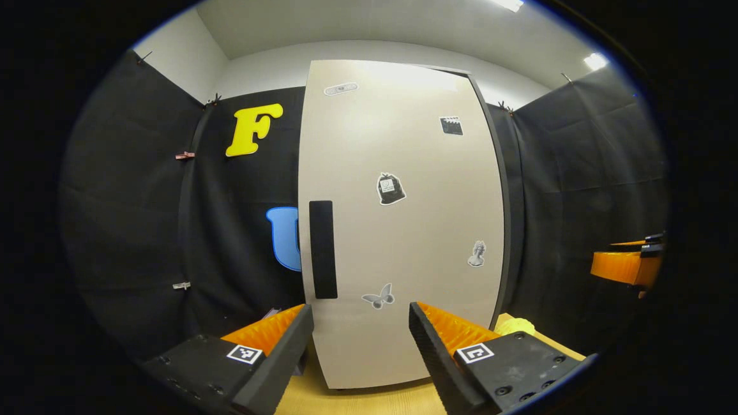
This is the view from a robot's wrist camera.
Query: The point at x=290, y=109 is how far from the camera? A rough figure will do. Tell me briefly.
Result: The point at x=290, y=109 lies at roughly 83 cm from the camera.
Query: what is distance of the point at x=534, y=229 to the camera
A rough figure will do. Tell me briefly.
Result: The distance between the lens and the point at x=534, y=229 is 80 cm.
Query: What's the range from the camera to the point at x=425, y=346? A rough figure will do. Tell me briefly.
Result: Measured from the camera, the point at x=425, y=346 is 9 cm away.
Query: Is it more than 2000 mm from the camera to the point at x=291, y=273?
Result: nope
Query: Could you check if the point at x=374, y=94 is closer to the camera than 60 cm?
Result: yep
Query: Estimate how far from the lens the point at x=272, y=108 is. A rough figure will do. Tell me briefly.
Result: Measured from the camera, the point at x=272, y=108 is 82 cm away.
